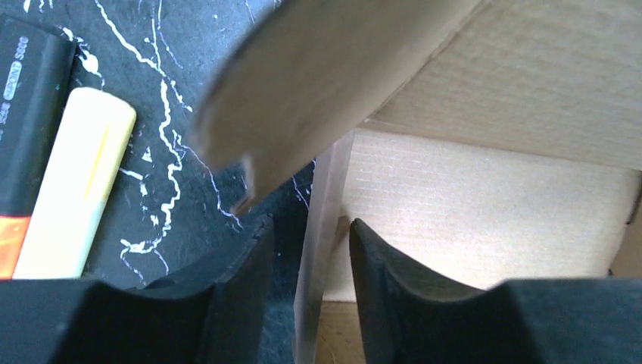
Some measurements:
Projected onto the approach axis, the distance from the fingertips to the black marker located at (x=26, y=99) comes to 1.9 cm.
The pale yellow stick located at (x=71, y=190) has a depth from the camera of 12.7 cm.
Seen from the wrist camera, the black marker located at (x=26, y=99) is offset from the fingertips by 10.5 cm left.
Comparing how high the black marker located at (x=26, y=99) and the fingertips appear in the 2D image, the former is higher.
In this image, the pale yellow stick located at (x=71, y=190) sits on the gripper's left.
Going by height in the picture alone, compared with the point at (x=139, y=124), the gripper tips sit lower.
